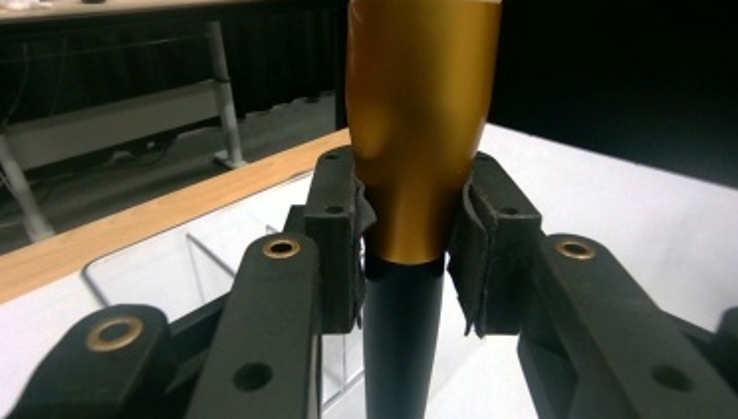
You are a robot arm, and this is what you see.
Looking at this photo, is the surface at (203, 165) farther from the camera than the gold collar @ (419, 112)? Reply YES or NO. YES.
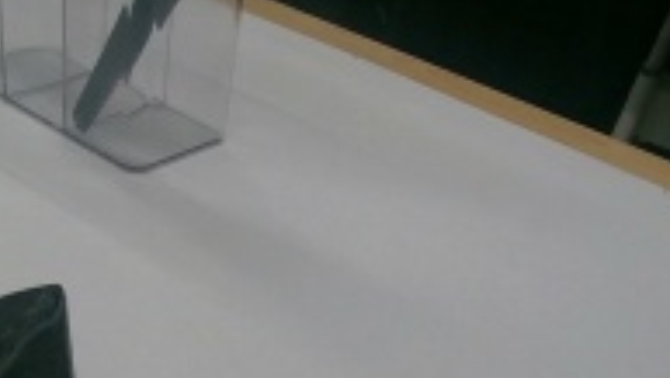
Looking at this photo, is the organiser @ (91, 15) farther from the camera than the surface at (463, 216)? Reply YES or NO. NO.
